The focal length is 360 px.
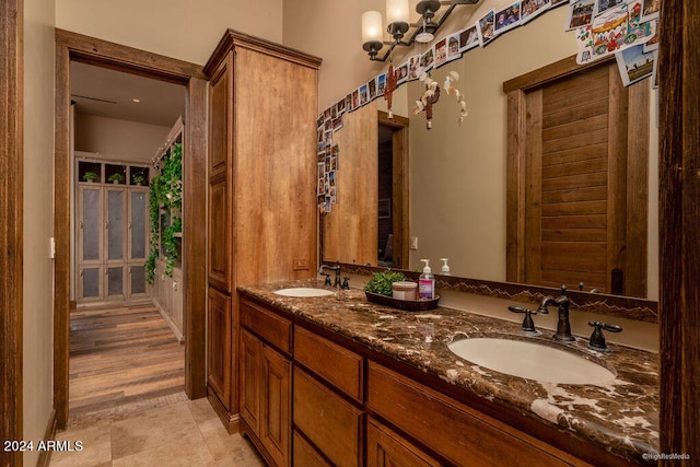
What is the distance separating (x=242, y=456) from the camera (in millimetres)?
2033

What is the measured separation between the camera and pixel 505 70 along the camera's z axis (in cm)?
140

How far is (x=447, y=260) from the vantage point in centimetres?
159

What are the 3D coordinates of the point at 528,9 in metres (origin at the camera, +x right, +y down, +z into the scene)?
(0.65, -0.81, 1.30)

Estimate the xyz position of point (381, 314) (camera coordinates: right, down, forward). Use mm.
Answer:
(128, 333, 1473)

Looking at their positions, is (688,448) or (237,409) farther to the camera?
(237,409)

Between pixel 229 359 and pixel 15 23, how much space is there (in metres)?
1.90

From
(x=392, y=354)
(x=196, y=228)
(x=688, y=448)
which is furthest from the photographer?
(x=196, y=228)

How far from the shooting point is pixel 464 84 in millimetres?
1551

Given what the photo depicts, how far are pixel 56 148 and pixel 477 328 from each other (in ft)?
8.73

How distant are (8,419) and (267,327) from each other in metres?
0.98

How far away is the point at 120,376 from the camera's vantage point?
3090mm

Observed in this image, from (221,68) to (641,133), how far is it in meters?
2.41

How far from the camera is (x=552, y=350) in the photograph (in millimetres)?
1062

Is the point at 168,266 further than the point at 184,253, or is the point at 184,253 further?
the point at 168,266

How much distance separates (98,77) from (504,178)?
5057mm

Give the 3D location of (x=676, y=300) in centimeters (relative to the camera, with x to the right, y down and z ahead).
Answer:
(41, 8, 45)

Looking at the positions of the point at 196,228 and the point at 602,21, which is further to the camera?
the point at 196,228

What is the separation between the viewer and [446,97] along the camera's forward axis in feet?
5.32

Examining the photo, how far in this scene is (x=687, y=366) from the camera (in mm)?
433

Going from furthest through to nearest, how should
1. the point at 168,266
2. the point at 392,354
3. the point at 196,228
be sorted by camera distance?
1. the point at 168,266
2. the point at 196,228
3. the point at 392,354

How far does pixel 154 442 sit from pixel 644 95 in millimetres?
2848

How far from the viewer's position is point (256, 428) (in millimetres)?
1962
